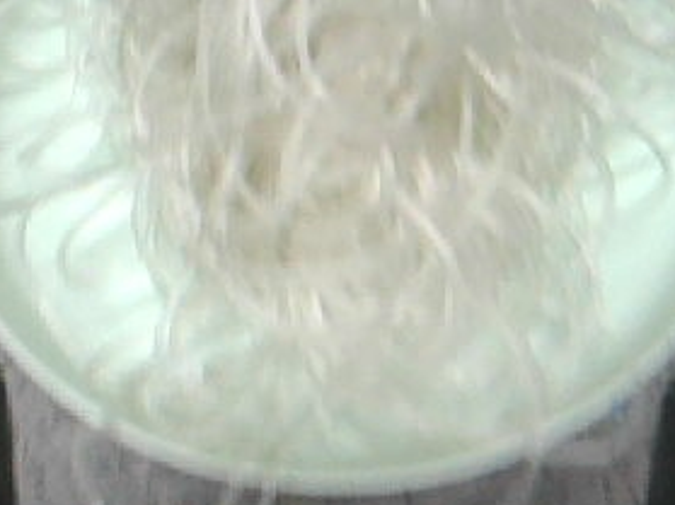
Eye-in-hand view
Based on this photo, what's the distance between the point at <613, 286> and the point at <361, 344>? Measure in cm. Just about 5.4 cm.
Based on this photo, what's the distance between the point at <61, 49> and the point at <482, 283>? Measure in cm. Just about 11.8 cm.
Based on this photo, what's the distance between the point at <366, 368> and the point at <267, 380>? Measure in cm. Just about 2.0 cm.
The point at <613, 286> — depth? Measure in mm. Depth: 245 mm.
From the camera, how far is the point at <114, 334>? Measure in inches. Its depth is about 9.7 in.
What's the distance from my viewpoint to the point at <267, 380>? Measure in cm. Its depth is about 23.7 cm.
